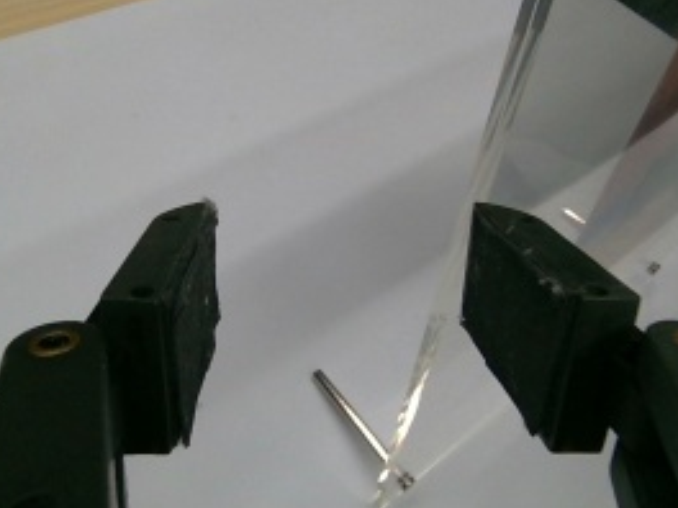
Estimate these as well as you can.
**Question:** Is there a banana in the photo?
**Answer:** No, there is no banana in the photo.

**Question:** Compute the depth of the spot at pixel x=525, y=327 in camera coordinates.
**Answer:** 3.5 in

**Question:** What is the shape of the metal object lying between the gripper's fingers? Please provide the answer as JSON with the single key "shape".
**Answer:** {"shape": "thin, straight rod"}

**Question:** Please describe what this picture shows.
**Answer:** The picture shows two black gripper fingers above a white surface, with a slender metallic item and a clear, transparent panel in view.

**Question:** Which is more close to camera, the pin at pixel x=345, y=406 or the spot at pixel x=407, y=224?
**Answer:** The pin at pixel x=345, y=406

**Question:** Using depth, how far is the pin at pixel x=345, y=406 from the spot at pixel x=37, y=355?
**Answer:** 8.9 in

